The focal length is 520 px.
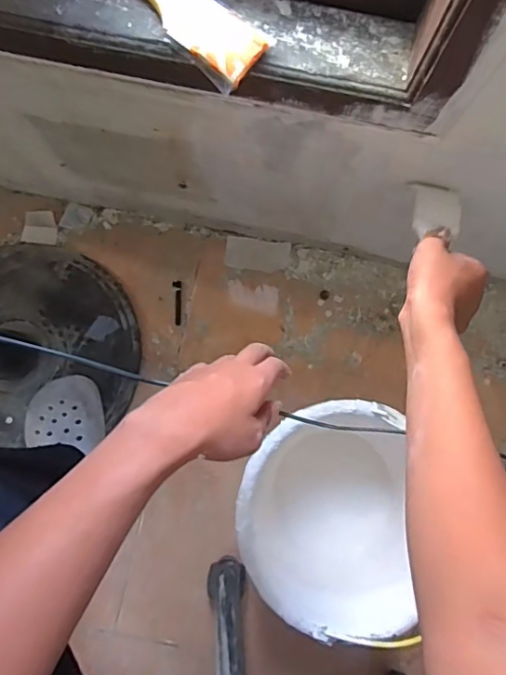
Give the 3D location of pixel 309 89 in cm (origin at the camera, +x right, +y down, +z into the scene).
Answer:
(5.1, -22.5, 45.0)

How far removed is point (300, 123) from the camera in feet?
1.657

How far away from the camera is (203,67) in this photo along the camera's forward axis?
0.428 metres

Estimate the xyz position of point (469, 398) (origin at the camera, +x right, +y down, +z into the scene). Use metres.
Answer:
(0.179, 0.049, 0.433)

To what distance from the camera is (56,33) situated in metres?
0.442

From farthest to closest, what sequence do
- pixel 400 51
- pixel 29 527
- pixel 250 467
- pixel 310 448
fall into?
pixel 310 448
pixel 250 467
pixel 400 51
pixel 29 527

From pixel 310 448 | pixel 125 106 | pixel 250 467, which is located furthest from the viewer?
pixel 310 448

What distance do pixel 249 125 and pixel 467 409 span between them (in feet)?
1.140

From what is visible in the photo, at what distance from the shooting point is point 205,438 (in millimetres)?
387

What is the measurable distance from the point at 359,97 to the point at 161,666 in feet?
2.885

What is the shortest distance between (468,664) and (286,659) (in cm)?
61.0

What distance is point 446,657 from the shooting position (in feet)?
1.170

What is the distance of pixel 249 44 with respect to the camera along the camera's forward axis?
41.8 cm

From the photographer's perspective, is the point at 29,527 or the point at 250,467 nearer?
the point at 29,527

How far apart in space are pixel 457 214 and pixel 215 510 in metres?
0.629

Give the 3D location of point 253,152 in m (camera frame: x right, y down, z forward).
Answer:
(0.001, -0.217, 0.589)

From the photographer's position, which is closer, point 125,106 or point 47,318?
point 125,106

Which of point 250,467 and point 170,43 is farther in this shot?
point 250,467

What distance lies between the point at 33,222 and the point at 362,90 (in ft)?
2.285

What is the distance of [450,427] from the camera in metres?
0.427

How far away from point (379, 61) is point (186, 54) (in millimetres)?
169

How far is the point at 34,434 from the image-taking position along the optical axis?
32.52 inches

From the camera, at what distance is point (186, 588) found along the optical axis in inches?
35.76
